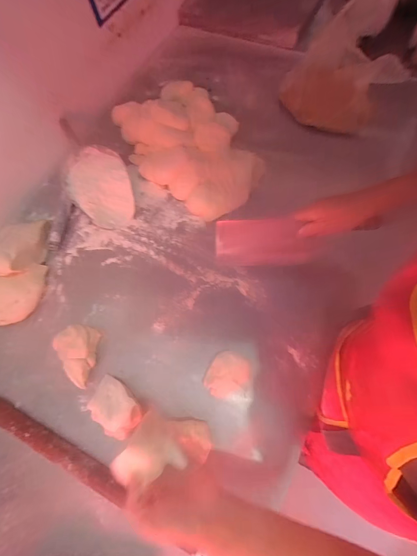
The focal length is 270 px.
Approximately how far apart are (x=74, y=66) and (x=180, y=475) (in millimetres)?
1018

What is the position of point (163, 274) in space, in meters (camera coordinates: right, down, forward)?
(-0.097, -0.009, 0.590)

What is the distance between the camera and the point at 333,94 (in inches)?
28.63

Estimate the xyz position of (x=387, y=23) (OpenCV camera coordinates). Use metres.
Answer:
(1.151, -1.635, 1.744)

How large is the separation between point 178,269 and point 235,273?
12.2 cm

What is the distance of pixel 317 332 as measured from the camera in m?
0.528

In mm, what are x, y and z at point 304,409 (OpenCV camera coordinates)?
(169, 232, 480)

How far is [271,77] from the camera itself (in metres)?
0.752

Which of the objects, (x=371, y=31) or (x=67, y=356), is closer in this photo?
(x=67, y=356)

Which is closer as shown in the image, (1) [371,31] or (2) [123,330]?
(2) [123,330]

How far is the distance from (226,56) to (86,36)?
0.380m

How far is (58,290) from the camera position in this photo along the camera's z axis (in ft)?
1.915

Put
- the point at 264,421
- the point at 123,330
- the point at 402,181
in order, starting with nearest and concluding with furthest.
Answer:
1. the point at 402,181
2. the point at 264,421
3. the point at 123,330

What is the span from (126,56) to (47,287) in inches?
25.62

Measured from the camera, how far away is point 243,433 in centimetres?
47.6

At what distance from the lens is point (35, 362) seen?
1.749 ft

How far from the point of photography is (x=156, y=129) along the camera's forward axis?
650mm

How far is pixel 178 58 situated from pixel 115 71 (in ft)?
0.603

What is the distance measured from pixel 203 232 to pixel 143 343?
268mm

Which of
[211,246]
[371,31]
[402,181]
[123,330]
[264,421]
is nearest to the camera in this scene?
[402,181]

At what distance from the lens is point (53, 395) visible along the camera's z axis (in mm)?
509

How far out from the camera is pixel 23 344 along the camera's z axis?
547 millimetres

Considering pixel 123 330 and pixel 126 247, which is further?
pixel 126 247
